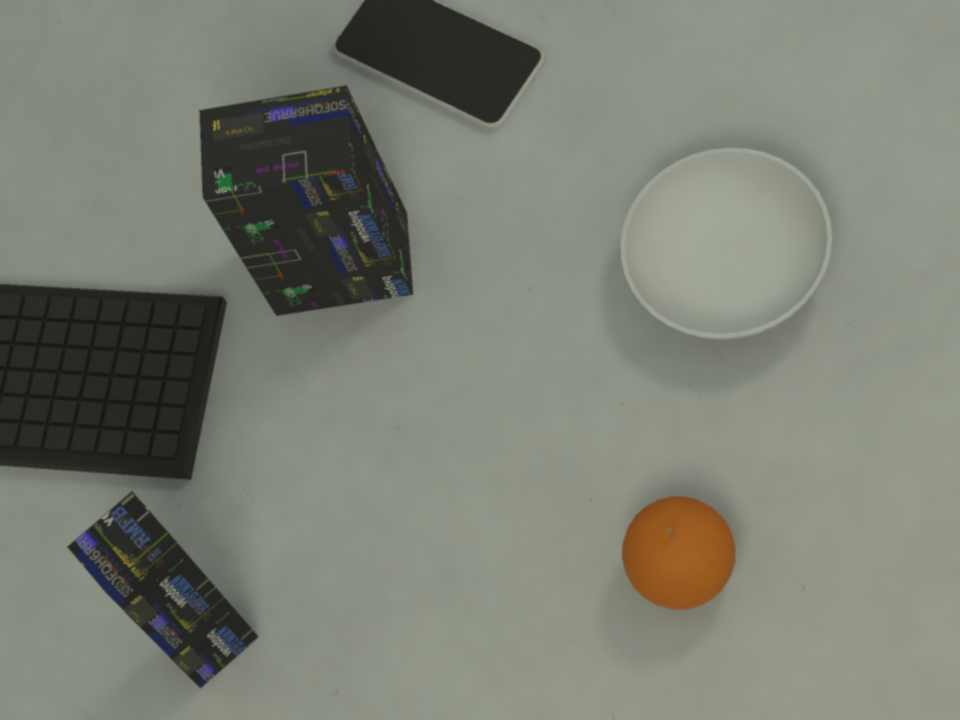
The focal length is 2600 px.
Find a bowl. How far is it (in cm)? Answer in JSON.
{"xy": [726, 243], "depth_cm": 172.2}
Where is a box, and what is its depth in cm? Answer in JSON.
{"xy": [306, 200], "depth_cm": 162.4}
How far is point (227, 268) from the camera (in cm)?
179.1
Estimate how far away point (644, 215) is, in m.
1.715
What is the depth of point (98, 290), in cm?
178.8
